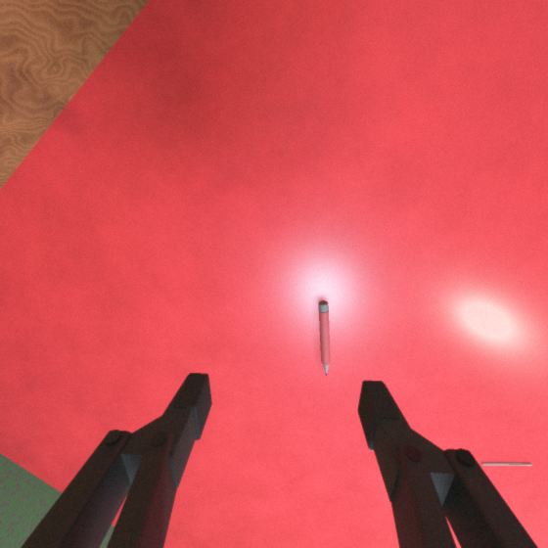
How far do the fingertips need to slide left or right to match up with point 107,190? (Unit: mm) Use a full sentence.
The left-right offset of point 107,190 with respect to the end effector is 176 mm to the left.
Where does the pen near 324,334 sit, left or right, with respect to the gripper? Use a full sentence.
To bring the tool in line with the pen near 324,334, nudge it right.
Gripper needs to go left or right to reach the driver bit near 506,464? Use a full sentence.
Horizontally, the driver bit near 506,464 is offset from the gripper to the right.
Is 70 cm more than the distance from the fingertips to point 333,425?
Yes.
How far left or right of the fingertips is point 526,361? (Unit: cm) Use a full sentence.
Laterally, point 526,361 lies away from the gripper tips by 27.8 cm to the right.
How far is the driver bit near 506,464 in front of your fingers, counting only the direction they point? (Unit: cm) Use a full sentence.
Projected onto the approach axis, the distance from the fingertips to the driver bit near 506,464 comes to 16.0 cm.
